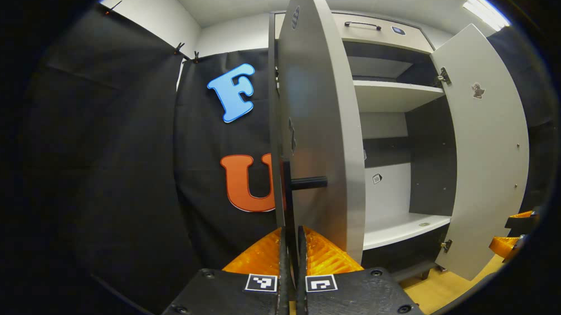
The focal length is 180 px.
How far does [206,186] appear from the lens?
683 mm

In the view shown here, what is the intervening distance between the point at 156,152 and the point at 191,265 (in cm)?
60.1

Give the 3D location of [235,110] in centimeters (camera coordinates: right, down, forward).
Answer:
(-18.5, -21.5, 68.9)

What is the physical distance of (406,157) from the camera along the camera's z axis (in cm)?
46.1

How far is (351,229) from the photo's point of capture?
0.349 ft

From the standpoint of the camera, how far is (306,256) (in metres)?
0.094

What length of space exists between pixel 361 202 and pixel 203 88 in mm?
823

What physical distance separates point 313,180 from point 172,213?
737 mm

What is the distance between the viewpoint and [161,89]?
59.7 centimetres

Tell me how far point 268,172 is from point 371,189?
1.215 ft

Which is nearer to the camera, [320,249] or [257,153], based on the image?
[320,249]

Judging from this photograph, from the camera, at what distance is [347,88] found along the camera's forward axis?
0.109 m

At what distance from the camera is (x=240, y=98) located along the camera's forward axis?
68.8cm

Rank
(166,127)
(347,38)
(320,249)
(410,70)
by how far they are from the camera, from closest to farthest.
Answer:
(320,249) → (347,38) → (410,70) → (166,127)

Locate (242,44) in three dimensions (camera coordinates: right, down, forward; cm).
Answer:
(-21.7, -66.7, 74.4)

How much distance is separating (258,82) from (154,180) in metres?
0.624

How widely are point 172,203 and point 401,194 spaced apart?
0.871 metres

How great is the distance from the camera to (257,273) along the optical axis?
3.01 inches

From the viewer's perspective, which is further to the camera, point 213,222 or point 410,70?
point 213,222

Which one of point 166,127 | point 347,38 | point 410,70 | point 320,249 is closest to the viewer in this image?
point 320,249

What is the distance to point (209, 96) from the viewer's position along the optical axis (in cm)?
70.0

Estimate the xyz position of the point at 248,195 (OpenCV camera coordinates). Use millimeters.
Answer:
(-125, 168, 672)

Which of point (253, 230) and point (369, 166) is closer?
point (369, 166)
